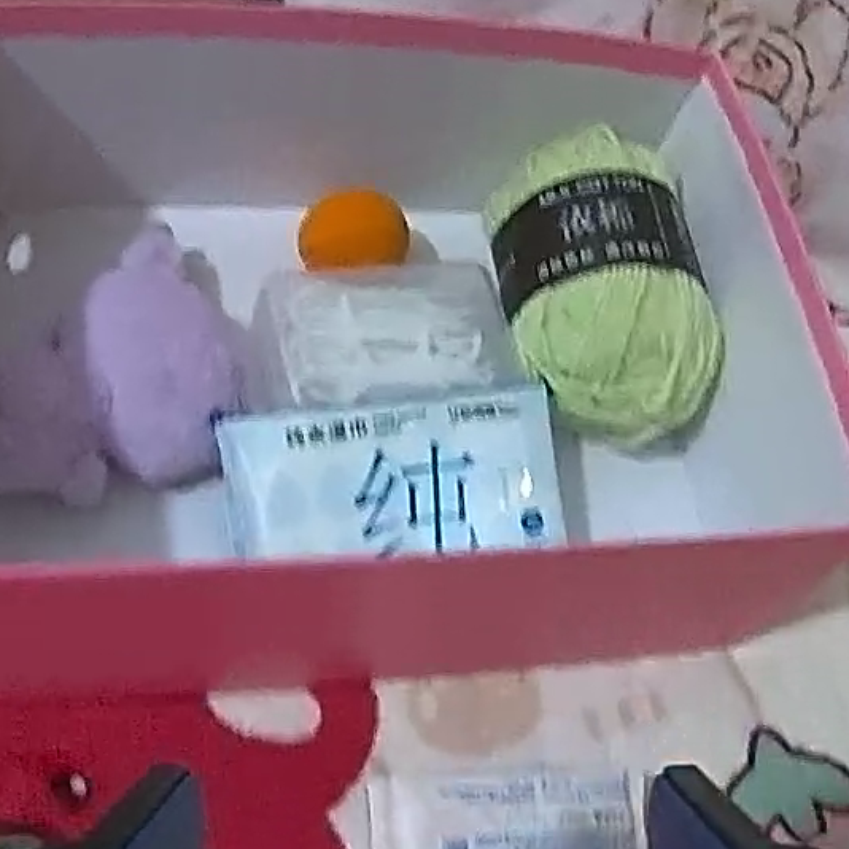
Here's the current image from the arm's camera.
Quick one: tapping the green yarn skein to move it farther from the blue tissue pack. right or left side, as seen in the image?
Left
Trimming the image from the top edge downward, which of the white wipe packet at [514, 832] or the blue tissue pack stays visible longer?
The white wipe packet
A person stands opposite the camera, facing it. Is 'reach left from the purple plush toy' the right advice for getting the blue tissue pack?
Yes
If the photo were rotated 180 degrees, would the purple plush toy be to the right or left of the orange ball?
Right
If a sideways scanning beam hits the orange ball after the green yarn skein, is it travelling toward the left or right?
Left
